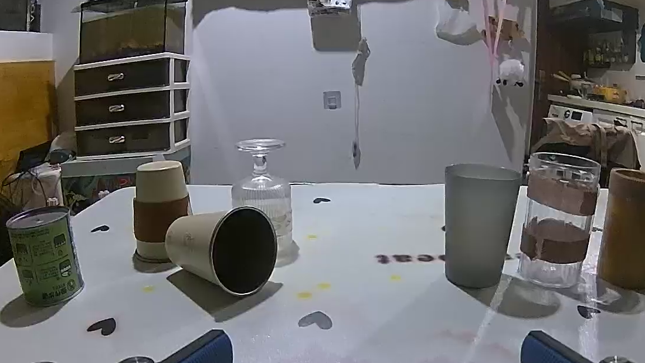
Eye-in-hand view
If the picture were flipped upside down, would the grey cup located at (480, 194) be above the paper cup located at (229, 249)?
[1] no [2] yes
[1]
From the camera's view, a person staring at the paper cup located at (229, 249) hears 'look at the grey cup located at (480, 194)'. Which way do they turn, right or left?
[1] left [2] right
[2]
